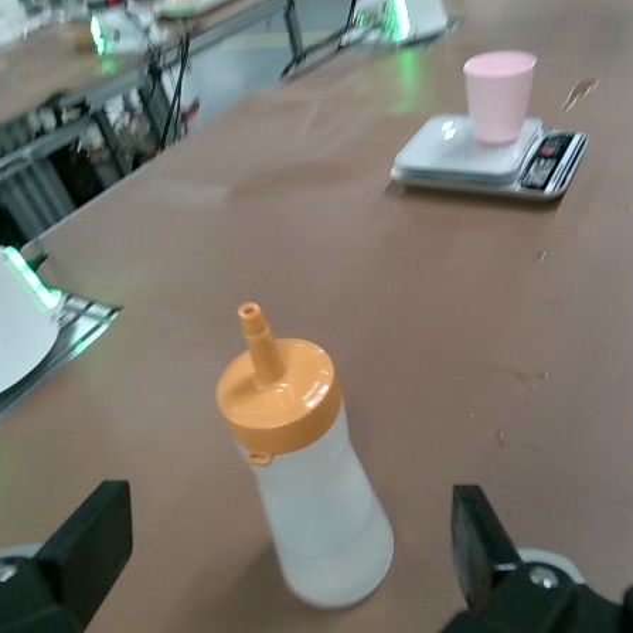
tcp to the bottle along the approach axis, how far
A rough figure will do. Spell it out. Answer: nine centimetres
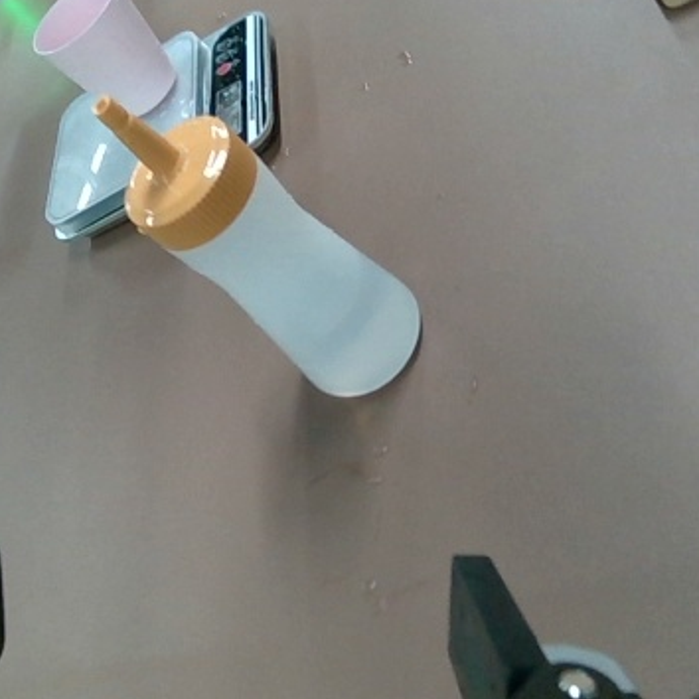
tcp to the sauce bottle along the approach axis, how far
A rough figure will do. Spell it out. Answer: fifteen centimetres
